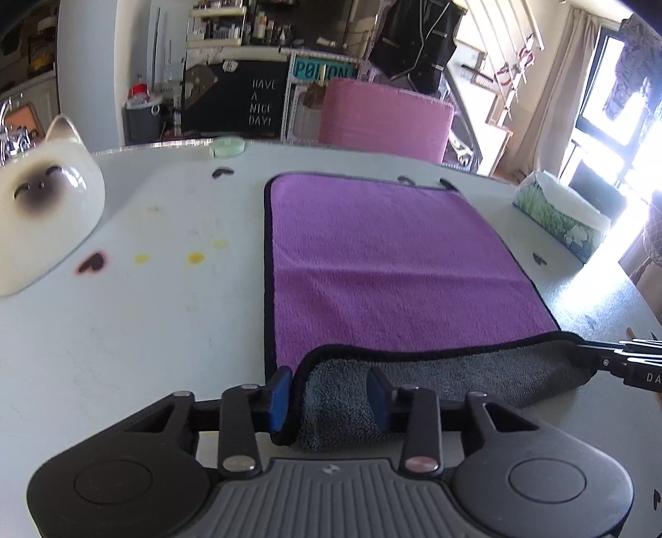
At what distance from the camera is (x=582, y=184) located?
1.09 meters

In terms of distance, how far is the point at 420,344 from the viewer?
20.6 centimetres

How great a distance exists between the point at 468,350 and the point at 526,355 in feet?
0.19

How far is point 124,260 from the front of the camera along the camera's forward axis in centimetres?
21.2

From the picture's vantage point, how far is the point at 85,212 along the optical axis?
0.690ft

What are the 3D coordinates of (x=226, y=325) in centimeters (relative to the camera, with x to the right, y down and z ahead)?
(-6.7, 1.5, 19.2)

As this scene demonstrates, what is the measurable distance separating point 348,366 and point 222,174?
0.28 meters

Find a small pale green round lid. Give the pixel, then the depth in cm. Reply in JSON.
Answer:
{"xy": [226, 146], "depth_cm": 36.1}

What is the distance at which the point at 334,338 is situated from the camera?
0.20 metres

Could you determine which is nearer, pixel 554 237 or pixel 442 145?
pixel 554 237

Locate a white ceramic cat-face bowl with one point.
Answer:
[46,207]

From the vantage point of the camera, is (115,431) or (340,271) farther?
(340,271)

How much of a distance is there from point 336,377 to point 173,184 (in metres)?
0.28

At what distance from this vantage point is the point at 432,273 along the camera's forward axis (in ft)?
0.86

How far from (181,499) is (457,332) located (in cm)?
21.5

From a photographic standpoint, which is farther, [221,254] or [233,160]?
[233,160]

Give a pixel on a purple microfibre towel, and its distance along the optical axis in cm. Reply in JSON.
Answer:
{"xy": [393, 257], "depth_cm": 26.6}

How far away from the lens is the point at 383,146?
1.48 m

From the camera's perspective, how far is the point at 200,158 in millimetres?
353

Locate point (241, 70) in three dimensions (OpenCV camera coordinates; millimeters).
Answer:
(-473, -1242, 1263)
